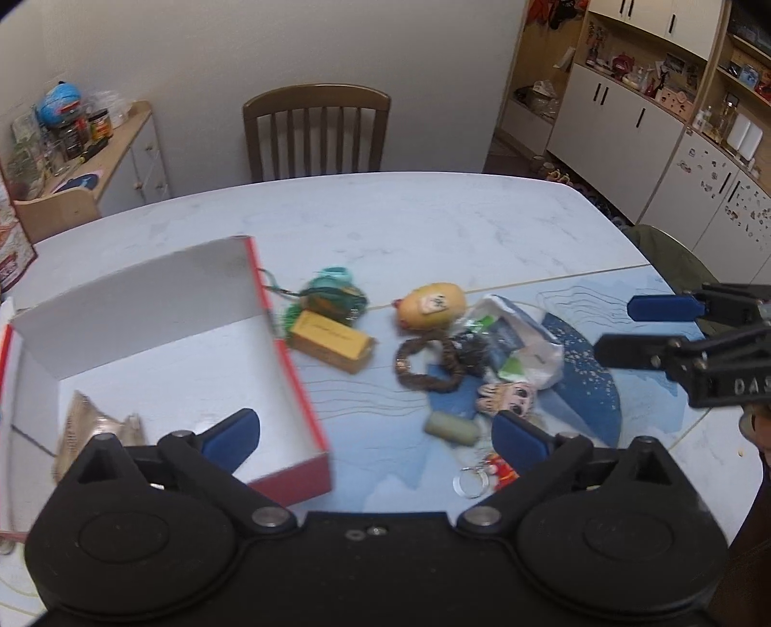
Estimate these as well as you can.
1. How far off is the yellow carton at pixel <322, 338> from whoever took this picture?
About 33.4 centimetres from the camera.
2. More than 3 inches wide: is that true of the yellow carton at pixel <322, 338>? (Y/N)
N.
